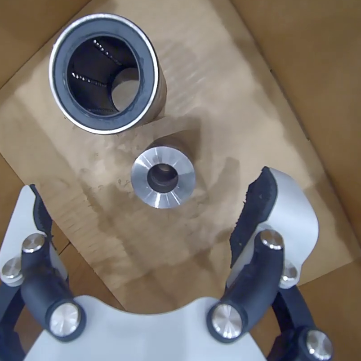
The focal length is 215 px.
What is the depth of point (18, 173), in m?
0.190
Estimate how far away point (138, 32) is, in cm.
8.6
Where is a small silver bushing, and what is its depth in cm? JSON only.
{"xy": [163, 178], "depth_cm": 13.0}
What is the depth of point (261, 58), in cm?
14.2
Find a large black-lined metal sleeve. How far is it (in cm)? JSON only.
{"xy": [105, 74], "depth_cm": 13.8}
